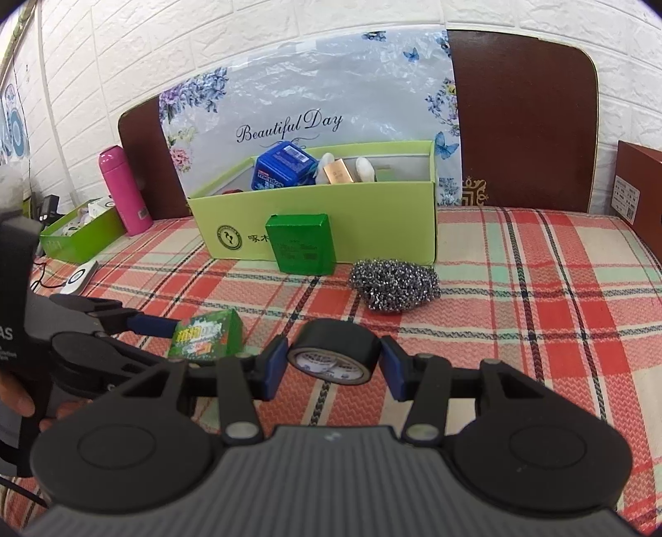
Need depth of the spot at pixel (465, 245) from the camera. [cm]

Roughly 31.3 cm from the viewpoint.

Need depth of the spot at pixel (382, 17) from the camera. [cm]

Roughly 30.3 cm from the viewpoint.

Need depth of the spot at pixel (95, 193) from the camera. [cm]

Roughly 65.9 cm from the viewpoint.

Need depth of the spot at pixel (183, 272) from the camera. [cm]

Roughly 37.1 cm from the viewpoint.

